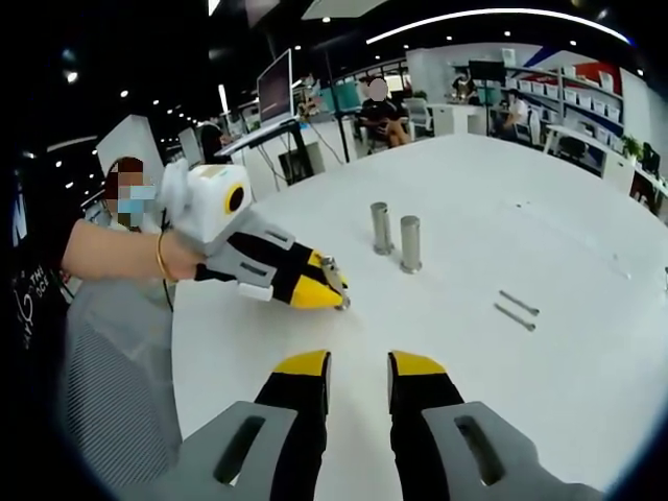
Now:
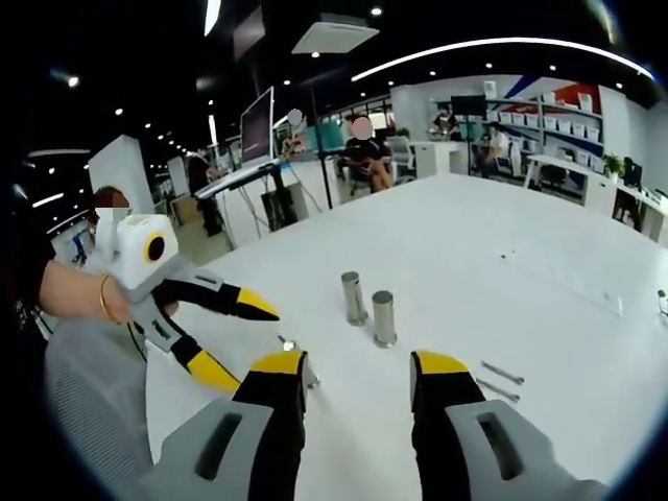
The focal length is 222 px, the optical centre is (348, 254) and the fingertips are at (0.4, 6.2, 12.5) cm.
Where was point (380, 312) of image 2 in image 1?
[407, 239]
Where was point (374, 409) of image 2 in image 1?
[402, 328]
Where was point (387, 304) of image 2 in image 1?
[414, 227]
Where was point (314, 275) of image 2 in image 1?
[340, 215]
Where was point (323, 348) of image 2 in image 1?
[351, 274]
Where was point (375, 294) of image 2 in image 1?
[403, 218]
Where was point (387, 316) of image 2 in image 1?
[414, 244]
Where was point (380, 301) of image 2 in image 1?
[408, 223]
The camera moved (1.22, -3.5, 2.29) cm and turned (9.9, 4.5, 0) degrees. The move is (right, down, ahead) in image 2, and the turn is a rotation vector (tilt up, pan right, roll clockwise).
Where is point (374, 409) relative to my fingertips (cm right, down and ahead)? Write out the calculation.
In image 1: (402, 328)
Lens distortion: too large to triangulate
Depth ≈ 15.9 cm
Right of the camera ≈ 2.3 cm
Down from the camera ≈ 13.6 cm
From the fingertips = (right, down, depth) - fingertips = (2.3, 13.6, 15.9) - (0.4, 6.2, 12.5) = (1.9, 7.4, 3.4) cm
Between the fingers? no
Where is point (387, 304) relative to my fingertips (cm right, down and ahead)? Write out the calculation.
In image 1: (414, 227)
Lens distortion: too large to triangulate
Depth ≈ 19.0 cm
Right of the camera ≈ 3.5 cm
Down from the camera ≈ 4.3 cm
From the fingertips = (right, down, depth) - fingertips = (3.5, 4.3, 19.0) - (0.4, 6.2, 12.5) = (3.1, -1.9, 6.5) cm
Between the fingers? no
